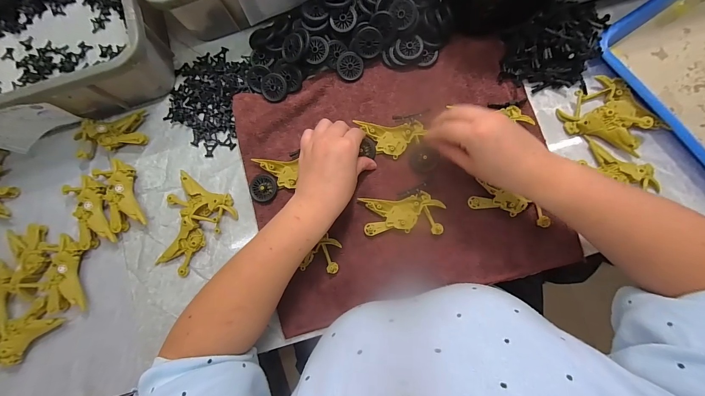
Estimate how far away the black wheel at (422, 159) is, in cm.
38.8
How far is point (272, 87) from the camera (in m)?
0.417
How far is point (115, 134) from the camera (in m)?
0.417
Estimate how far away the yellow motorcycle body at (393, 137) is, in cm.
39.7
